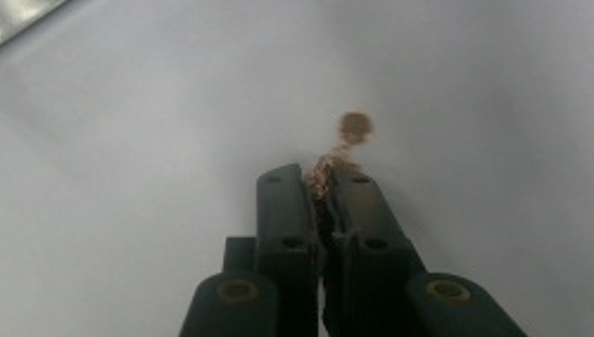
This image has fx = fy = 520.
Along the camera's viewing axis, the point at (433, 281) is 2.9 inches out.
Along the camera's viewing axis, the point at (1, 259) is 4.5 inches out.
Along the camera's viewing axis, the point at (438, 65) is 4.6 inches out.
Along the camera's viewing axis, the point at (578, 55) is 4.7 inches out.
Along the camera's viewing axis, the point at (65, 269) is 4.6 inches out.
